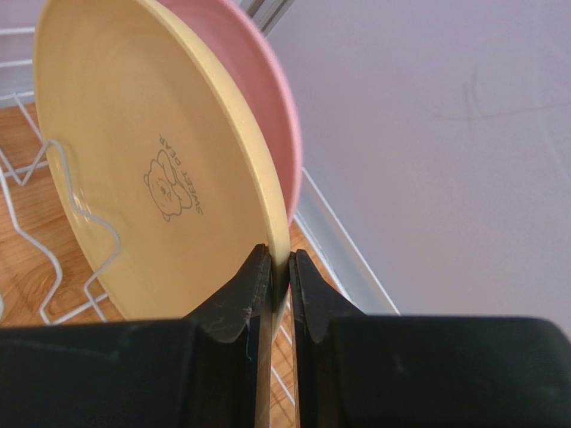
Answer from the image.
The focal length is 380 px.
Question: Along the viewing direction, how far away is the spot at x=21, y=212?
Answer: 27.3 centimeters

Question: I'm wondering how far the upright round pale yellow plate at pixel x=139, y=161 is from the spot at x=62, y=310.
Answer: 15.3 centimeters

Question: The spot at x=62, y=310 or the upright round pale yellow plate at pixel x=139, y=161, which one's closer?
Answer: the upright round pale yellow plate at pixel x=139, y=161

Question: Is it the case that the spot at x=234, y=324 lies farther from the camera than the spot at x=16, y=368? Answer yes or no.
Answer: yes

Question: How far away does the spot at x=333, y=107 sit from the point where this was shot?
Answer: 40.0 centimeters

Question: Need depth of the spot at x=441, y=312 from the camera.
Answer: 41.0 centimeters

